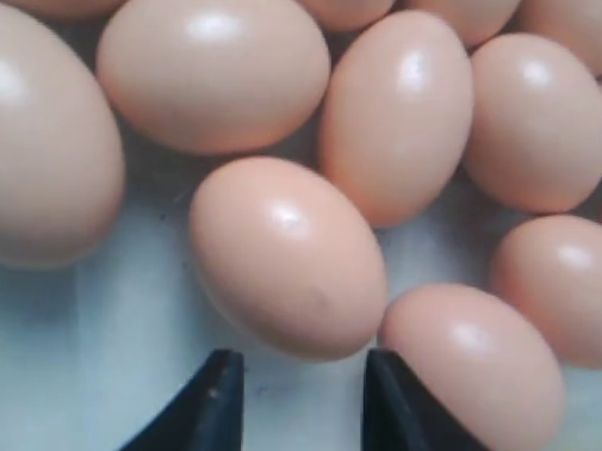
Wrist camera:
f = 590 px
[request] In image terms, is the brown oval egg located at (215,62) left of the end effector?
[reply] yes
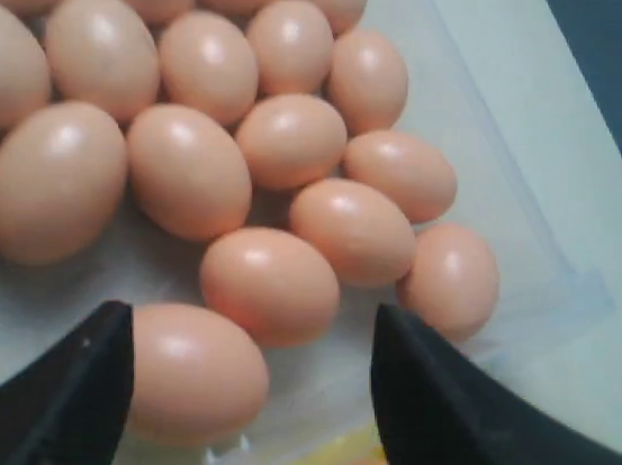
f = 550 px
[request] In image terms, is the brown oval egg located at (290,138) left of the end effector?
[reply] no
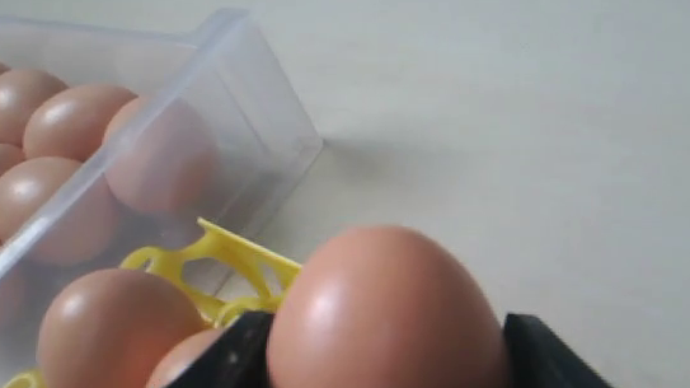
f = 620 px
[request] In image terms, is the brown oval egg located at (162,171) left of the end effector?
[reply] yes
